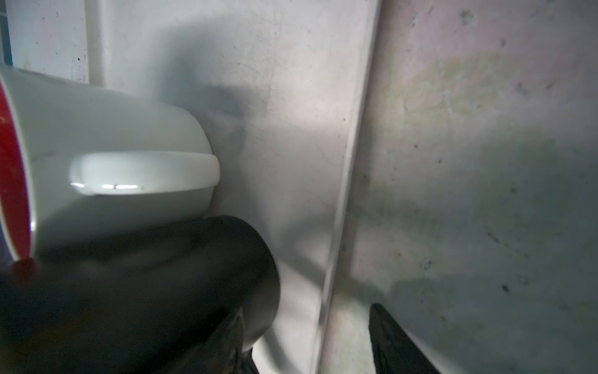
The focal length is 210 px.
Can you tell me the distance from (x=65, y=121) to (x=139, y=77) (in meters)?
0.123

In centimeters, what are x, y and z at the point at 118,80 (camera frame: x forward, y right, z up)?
(19.7, -17.2, 10.0)

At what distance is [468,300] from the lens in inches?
3.39

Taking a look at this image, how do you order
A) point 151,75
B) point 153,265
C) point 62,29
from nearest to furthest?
point 153,265 < point 151,75 < point 62,29

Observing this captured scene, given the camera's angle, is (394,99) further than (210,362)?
Yes

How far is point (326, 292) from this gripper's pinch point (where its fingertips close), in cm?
2.6

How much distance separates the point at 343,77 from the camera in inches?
3.74

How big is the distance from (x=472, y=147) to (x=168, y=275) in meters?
0.129

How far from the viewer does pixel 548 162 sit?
71mm

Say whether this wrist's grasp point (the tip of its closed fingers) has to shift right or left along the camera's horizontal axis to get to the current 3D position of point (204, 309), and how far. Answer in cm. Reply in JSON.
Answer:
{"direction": "left", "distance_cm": 4.1}

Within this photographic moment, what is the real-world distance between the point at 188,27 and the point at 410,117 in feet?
0.493

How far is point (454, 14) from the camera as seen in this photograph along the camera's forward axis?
0.254ft

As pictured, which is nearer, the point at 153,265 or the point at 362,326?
the point at 153,265

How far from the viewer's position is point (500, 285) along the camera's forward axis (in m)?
0.080

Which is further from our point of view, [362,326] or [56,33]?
[56,33]

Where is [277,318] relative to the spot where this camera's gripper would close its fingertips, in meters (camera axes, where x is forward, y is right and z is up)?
(0.041, -0.016, -0.024)

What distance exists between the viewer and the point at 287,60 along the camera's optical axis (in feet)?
0.350

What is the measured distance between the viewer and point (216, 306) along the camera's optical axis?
0.307ft

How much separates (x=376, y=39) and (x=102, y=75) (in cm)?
27.1

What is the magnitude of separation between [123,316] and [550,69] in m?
0.160

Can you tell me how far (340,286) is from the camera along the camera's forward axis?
0.373 ft

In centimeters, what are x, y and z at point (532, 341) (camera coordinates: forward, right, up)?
(7.8, 8.5, -5.1)

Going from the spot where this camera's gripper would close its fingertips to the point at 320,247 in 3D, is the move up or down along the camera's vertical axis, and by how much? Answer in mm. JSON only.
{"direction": "up", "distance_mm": 24}

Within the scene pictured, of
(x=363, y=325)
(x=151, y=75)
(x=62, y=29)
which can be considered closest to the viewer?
(x=363, y=325)

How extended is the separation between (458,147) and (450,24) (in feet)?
0.139

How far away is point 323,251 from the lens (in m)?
0.114

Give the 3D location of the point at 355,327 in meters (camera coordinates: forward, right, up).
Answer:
(0.112, 0.027, -0.066)
